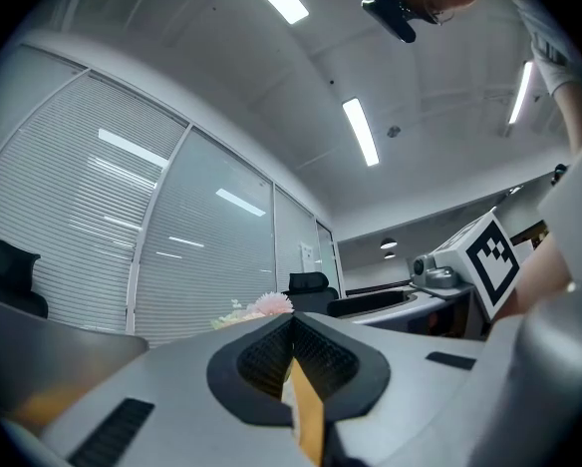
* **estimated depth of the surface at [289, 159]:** 2.5 m
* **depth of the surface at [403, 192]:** 2.8 m
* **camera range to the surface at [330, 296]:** 1.2 m
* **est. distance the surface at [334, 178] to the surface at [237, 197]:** 2.7 m
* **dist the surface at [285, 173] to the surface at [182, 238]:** 1.8 m
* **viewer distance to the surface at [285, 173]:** 2.2 m
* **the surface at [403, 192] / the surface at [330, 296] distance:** 3.0 m
